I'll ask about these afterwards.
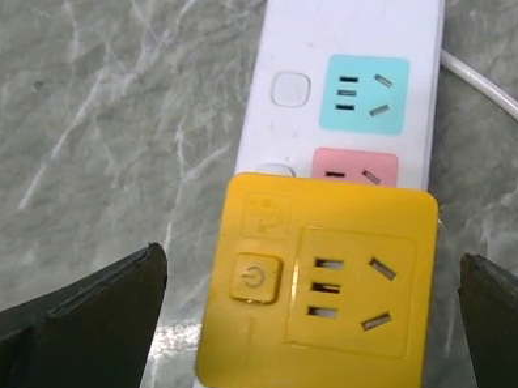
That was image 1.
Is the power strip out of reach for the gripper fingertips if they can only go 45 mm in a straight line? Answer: Yes
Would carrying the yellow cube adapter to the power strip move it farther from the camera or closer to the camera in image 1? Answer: farther
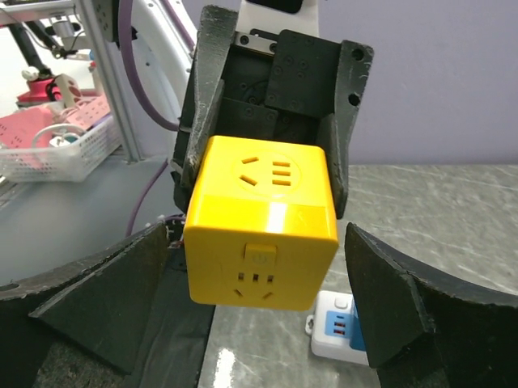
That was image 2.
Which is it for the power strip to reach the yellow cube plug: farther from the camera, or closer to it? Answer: closer
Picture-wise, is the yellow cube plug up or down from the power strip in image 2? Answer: up
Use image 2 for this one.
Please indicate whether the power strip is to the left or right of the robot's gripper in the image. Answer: right
